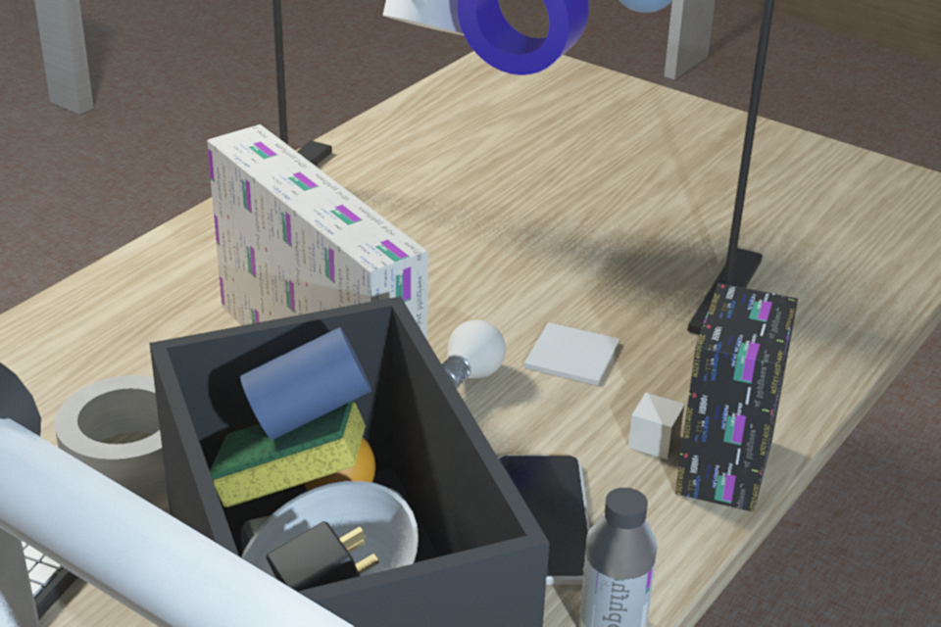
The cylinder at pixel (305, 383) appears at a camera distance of 3 feet.
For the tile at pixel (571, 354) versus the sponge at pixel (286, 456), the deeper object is the tile.
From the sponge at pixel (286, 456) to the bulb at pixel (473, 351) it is 1 foot.
